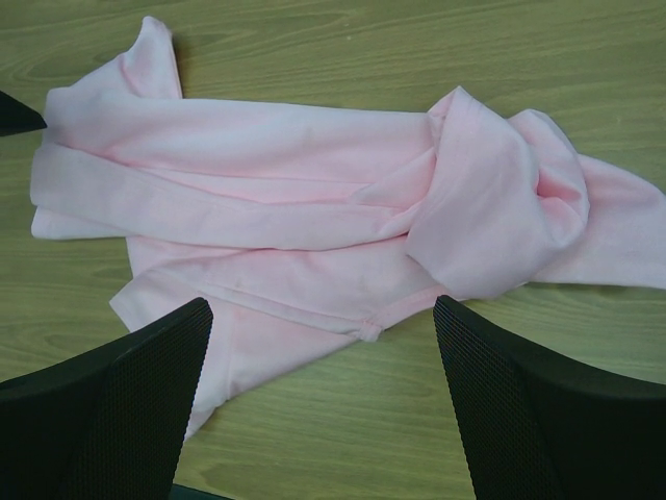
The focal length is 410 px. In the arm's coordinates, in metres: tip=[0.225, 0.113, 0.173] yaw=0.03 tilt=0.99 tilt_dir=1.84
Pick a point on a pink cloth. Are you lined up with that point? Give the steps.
Pink cloth: at (323, 224)
Going straight down, the gripper lands at: (399, 294)
Gap right in the picture ≈ -0.058 m
Gap up in the picture ≈ 0.053 m
Picture right, in the arm's axes = (cos(yaw), sin(yaw)) = (cos(0.03), sin(0.03)) = (1.000, 0.030)
Picture up, in the arm's axes = (-sin(yaw), cos(yaw)) = (-0.030, 1.000)
Move = gap right * picture right + gap up * picture up = -0.058 * (1.000, 0.030) + 0.053 * (-0.030, 1.000) = (-0.060, 0.051) m
New position = tip + move = (0.225, 0.113) + (-0.060, 0.051) = (0.165, 0.164) m
Distance to move = sqrt((-0.060)^2 + 0.051^2) = 0.079 m
Lined up (within 0.02 m)? 0.079 >= 0.02, so no
